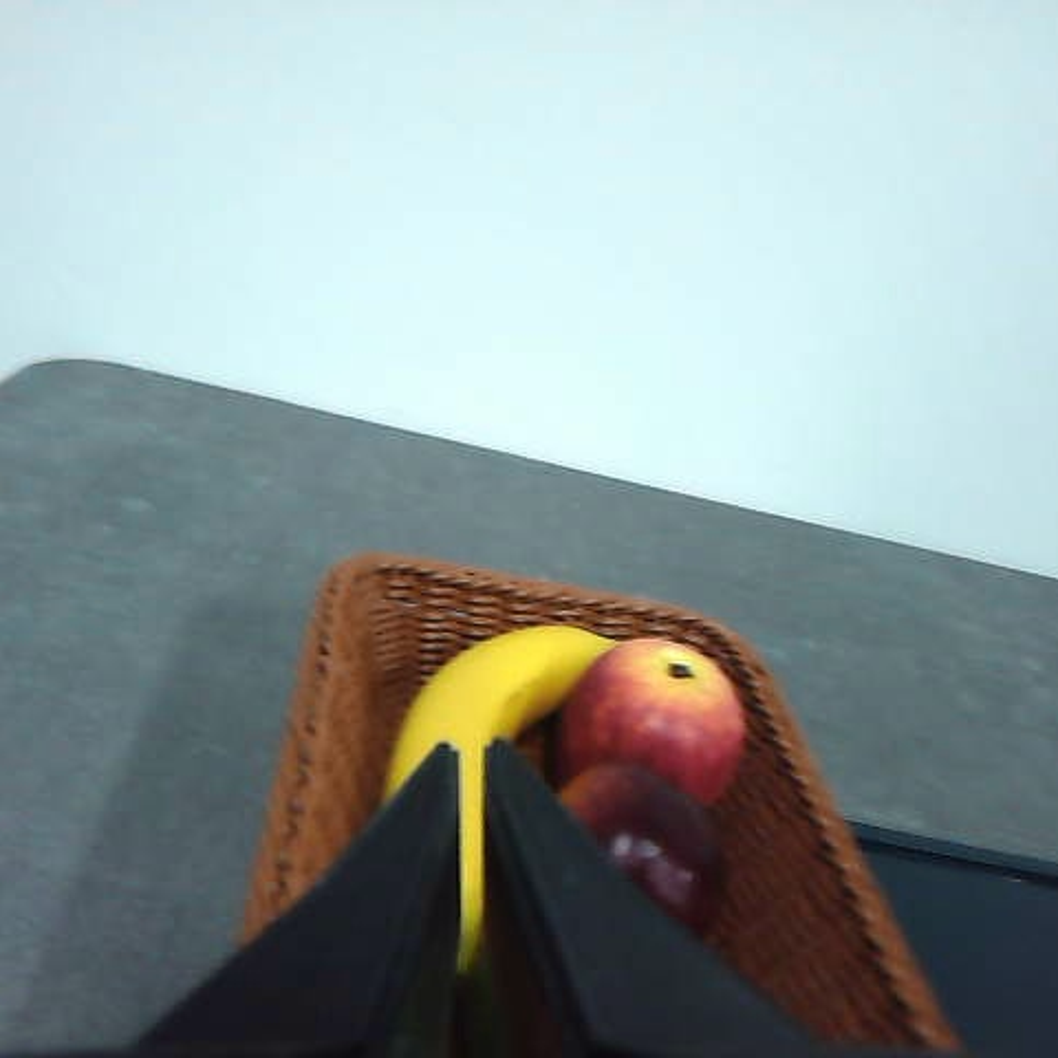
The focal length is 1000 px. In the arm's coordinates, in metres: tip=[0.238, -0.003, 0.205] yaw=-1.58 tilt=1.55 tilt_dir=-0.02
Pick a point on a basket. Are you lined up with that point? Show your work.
Basket: pixel (336, 750)
Spot straight below the gripper: below the picture
Offset right in the picture ≈ -0.020 m
Offset up in the picture ≈ 0.188 m
Picture right, in the arm's axes = (cos(yaw), sin(yaw)) = (cos(-1.58), sin(-1.58)) = (-0.009, -1.000)
Picture up, in the arm's axes = (-sin(yaw), cos(yaw)) = (1.000, -0.009)
Move = offset right × picture right + offset up × picture up = -0.020 × (-0.009, -1.000) + 0.188 × (1.000, -0.009) = (0.188, 0.018) m
Goal = tip + move = (0.238, -0.003) + (0.188, 0.018) = (0.426, 0.015) m
Distance to move = √(0.188² + 0.018²) = 0.189 m
Lined up (within 0.02 m)? 0.189 ≥ 0.02, so no
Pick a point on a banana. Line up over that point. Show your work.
Banana: pixel (490, 695)
Spot straight below the gripper: below the picture
Offset right in the picture ≈ 0.035 m
Offset up in the picture ≈ 0.238 m
Picture right, in the arm's axes = (cos(yaw), sin(yaw)) = (cos(-1.58), sin(-1.58)) = (-0.009, -1.000)
Picture up, in the arm's axes = (-sin(yaw), cos(yaw)) = (1.000, -0.009)
Move = offset right × picture right + offset up × picture up = 0.035 × (-0.009, -1.000) + 0.238 × (1.000, -0.009) = (0.238, -0.037) m
Goal = tip + move = (0.238, -0.003) + (0.238, -0.037) = (0.476, -0.040) m
Distance to move = √(0.238² + (-0.037)²) = 0.241 m
Lined up already (within 0.02 m)? 0.241 ≥ 0.02, so no
